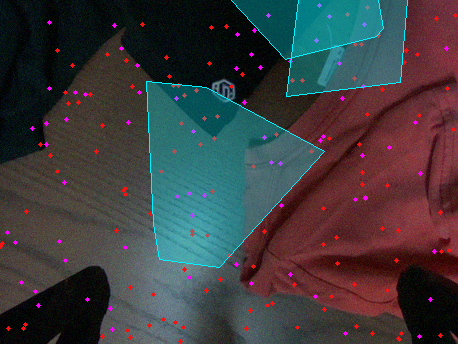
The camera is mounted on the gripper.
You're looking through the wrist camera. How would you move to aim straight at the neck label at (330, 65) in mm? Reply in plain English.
Needs 60 mm to the right and 41 mm up to point at the neck label at (330, 65).
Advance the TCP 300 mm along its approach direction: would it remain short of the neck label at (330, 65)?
no
